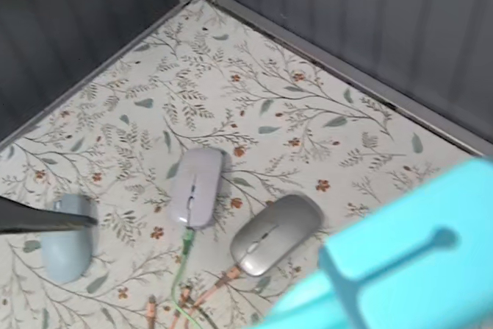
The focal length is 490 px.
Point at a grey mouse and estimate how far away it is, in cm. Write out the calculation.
Location: (290, 218)
Opposite edges: (236, 264), (311, 201)
Size in pixels = √((311 − 236)² + (264 − 201)²) = 98 px
Physical size ≈ 11.5 cm
Depth = focal length × physical size ÷ size in pixels = 490 × 11.5 ÷ 98 = 57.5 cm
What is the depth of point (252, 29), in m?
0.816
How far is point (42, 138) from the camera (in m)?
0.770
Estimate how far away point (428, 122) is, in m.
0.637
